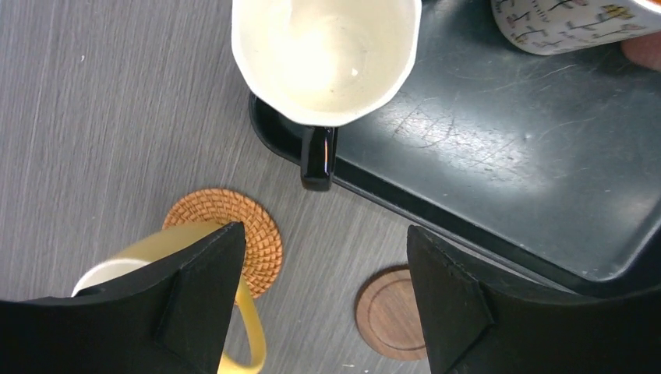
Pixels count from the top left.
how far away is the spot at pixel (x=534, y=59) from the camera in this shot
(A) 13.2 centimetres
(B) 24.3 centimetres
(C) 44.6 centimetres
(B)
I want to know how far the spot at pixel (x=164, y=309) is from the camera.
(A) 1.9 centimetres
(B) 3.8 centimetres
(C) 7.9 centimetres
(C)
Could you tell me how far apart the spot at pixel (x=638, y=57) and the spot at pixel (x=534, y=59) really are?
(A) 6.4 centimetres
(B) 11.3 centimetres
(A)
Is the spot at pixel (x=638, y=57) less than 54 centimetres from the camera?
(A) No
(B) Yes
(B)
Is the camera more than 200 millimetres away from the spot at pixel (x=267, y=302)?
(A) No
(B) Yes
(B)
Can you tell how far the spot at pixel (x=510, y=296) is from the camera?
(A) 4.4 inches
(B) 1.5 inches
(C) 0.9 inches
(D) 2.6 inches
(D)
